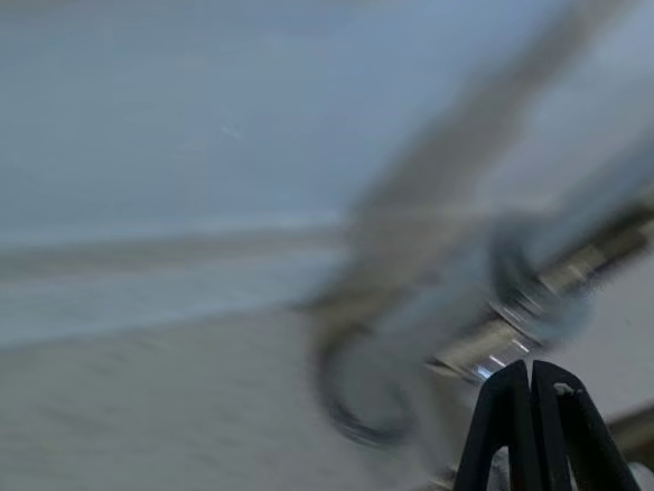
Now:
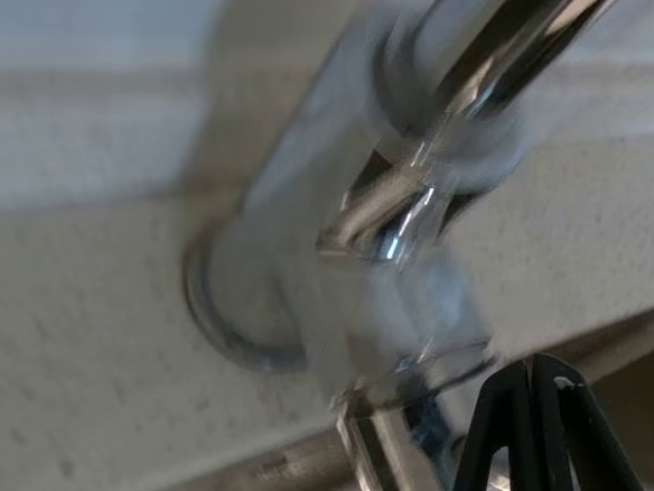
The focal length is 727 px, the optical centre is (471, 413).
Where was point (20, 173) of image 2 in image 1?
[213, 297]
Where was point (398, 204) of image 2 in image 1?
[500, 345]
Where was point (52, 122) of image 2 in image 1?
[245, 266]
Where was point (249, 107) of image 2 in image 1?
[376, 249]
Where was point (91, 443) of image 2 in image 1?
out of view
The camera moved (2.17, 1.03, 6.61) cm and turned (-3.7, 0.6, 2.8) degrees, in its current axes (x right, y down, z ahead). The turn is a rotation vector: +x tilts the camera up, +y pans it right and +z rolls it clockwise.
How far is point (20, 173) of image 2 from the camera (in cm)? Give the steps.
In image 1: (213, 297)
Lens distortion: small
Without the rotation = (213, 297) rotated by (3.7, -0.6, -2.8) degrees = (195, 261)
Shift in x = 195 − 20 = 175 px
Pixels from centre = 195 − 471 = -276 px
Depth = (focal length × move right − pixels from centre × move ahead) / shift = (727 × 2.17 − (-276) × 6.61) / 175 = (1577.59 − (-1824.36)) / 175 = 3401.95 / 175 = 19.4 cm
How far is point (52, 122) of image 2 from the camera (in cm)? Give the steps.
In image 1: (245, 266)
Lens distortion: small
Without the rotation = (245, 266) rotated by (3.7, -0.6, -2.8) degrees = (225, 228)
Shift in x = 225 − 52 = 173 px
Pixels from centre = 225 − 471 = -246 px
Depth = (focal length × move right − pixels from centre × move ahead) / shift = (727 × 2.17 − (-246) × 6.61) / 173 = (1577.59 − (-1626.06)) / 173 = 3203.65 / 173 = 18.5 cm
